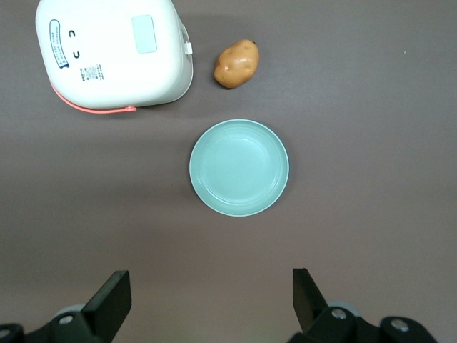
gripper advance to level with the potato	35.3 centimetres.
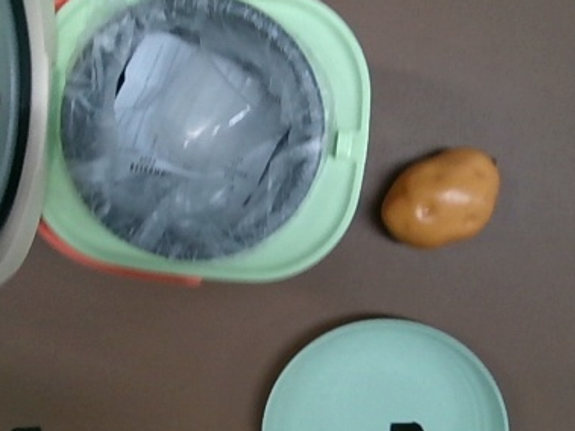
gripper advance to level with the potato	27.5 centimetres.
